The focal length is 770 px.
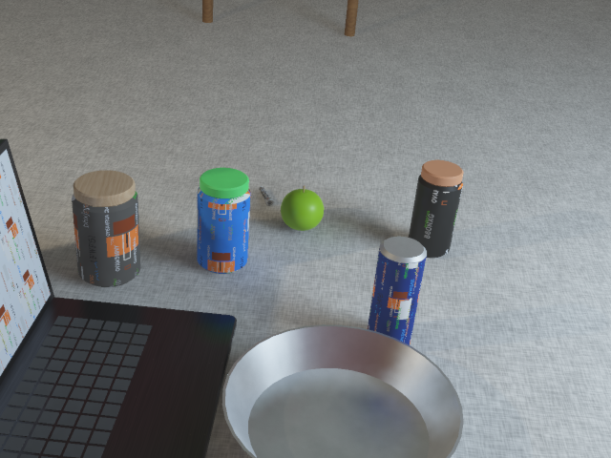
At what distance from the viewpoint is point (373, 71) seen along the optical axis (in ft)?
5.87

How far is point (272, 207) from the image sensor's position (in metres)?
1.19

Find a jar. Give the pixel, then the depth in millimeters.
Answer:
(436, 206), 1046 millimeters

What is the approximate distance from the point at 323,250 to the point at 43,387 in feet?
1.45

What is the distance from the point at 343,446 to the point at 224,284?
30.8 cm

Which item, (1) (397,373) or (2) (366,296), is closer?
(1) (397,373)

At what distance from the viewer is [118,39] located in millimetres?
1850

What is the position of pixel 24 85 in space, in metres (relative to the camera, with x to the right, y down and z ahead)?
(-0.570, -0.291, 1.547)

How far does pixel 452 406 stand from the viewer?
778mm

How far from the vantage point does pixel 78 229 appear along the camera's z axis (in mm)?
934

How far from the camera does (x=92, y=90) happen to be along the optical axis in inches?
61.12

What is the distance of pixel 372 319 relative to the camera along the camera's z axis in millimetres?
892

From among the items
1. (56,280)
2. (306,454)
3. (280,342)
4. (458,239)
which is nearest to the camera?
(306,454)

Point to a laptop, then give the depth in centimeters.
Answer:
[35, 345], 84.7 centimeters

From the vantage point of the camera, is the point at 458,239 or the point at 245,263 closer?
the point at 245,263

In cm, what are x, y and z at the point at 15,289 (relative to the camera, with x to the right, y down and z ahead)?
(-31.5, 6.6, 83.0)

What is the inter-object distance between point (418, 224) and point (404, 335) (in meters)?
0.23

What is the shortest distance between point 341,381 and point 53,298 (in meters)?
0.36

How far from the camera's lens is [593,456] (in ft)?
2.58
